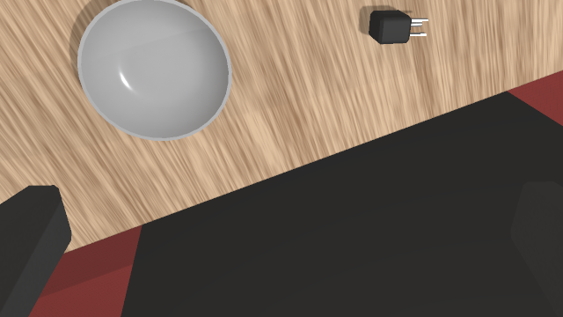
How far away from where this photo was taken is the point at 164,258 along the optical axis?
101.7cm

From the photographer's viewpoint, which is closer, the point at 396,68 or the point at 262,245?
the point at 396,68

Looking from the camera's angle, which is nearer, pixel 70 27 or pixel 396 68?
pixel 70 27

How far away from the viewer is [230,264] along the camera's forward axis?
92.4 cm

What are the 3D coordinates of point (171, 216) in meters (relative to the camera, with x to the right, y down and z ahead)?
(-0.287, 0.151, 1.155)

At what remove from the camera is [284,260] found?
88.2cm

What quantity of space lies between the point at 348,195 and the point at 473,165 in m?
0.268

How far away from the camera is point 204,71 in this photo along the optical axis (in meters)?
0.406

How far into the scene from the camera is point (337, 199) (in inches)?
38.72

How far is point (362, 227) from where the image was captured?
883 millimetres

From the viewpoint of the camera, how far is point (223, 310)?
826 millimetres

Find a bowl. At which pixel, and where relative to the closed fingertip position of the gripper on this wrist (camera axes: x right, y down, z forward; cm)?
(154,69), offset (-11.7, -9.3, 29.7)

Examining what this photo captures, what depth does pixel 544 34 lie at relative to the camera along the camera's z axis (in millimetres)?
439

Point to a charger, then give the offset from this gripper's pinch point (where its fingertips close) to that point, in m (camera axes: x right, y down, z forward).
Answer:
(393, 26), offset (0.095, -0.126, 0.276)

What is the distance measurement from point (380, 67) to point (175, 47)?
0.196 meters

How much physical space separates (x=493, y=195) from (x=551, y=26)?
46.9 centimetres

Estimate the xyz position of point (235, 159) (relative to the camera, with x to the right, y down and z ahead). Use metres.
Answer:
(-0.048, 0.001, 0.463)

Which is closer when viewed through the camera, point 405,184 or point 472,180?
point 472,180

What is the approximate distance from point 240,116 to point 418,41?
187mm
